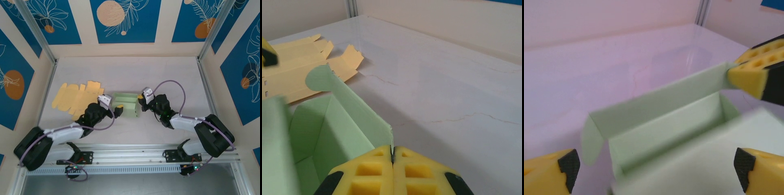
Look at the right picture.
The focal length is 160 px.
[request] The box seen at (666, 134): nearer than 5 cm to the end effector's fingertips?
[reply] No
